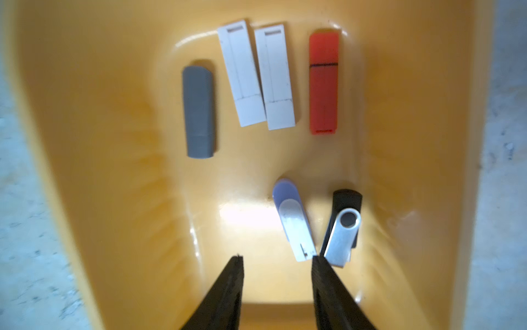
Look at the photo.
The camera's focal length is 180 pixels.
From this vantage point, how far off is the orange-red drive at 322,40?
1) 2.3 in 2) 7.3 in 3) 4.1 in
3) 4.1 in
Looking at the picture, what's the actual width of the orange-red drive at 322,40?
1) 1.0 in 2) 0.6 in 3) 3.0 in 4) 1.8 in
2) 0.6 in
